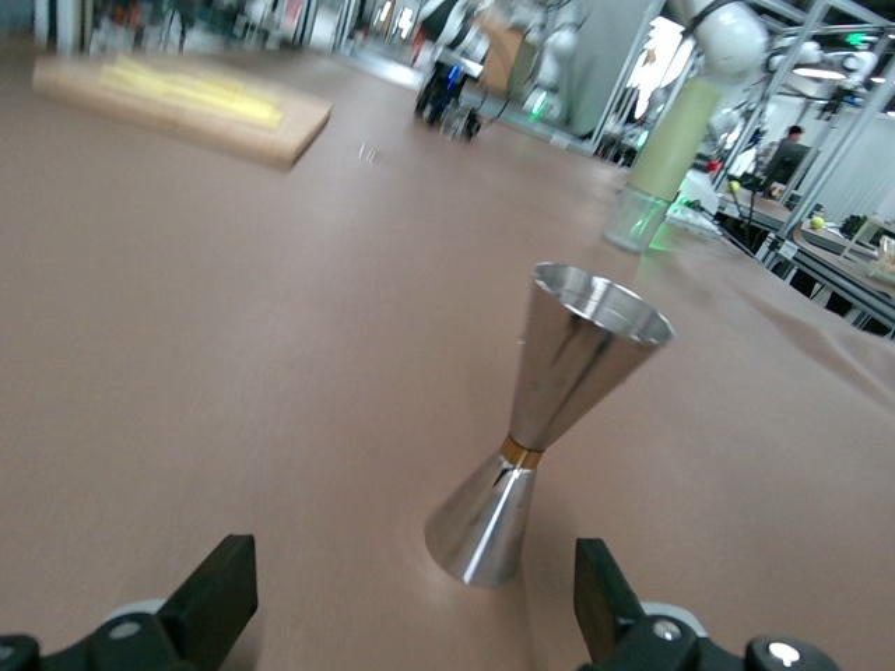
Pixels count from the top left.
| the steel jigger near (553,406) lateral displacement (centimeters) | right by 4.2 |
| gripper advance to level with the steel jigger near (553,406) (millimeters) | 11 |
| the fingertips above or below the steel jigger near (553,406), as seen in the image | below |
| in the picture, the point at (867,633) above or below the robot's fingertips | below |
